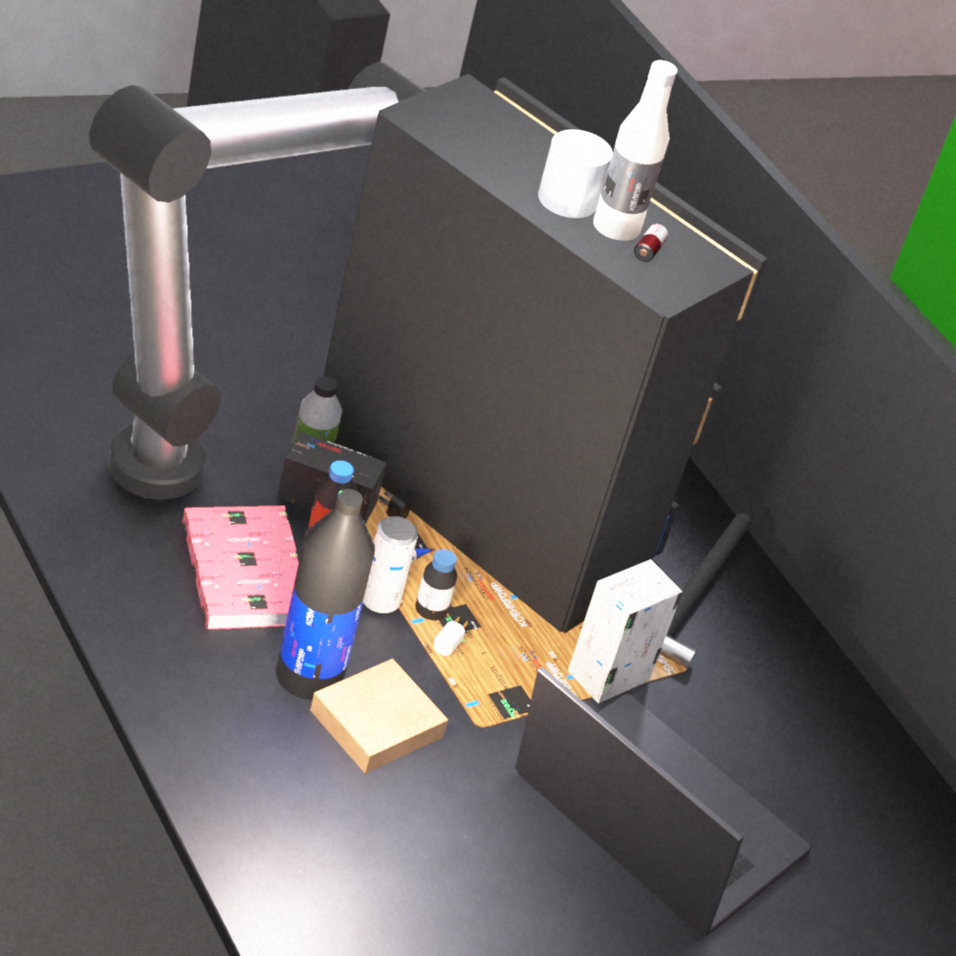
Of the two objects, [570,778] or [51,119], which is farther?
[51,119]

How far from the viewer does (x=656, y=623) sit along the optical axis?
296.9 centimetres

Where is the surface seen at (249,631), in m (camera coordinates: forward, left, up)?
(2.988, 0.294, -0.198)

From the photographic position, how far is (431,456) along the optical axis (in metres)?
3.14

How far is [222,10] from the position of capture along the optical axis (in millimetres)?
5039

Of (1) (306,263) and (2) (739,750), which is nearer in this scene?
(2) (739,750)

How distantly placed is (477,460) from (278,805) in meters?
0.56

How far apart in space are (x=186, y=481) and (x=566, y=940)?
2.753 ft

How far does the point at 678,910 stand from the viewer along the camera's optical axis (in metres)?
2.78

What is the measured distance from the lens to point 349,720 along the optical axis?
286.3cm

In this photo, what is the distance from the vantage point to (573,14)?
359.4cm

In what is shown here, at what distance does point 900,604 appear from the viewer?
10.343ft

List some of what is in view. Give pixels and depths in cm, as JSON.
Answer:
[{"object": "mug", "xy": [575, 173], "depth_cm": 281.7}, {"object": "box", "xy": [316, 466], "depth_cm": 313.3}]

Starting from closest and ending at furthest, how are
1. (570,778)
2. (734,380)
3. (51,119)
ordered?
(570,778) → (734,380) → (51,119)

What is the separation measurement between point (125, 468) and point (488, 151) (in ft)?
2.16

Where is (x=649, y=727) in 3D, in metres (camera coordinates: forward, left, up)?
(2.991, -0.222, -0.322)

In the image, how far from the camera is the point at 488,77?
385.2cm

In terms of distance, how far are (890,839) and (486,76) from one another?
154.0 centimetres
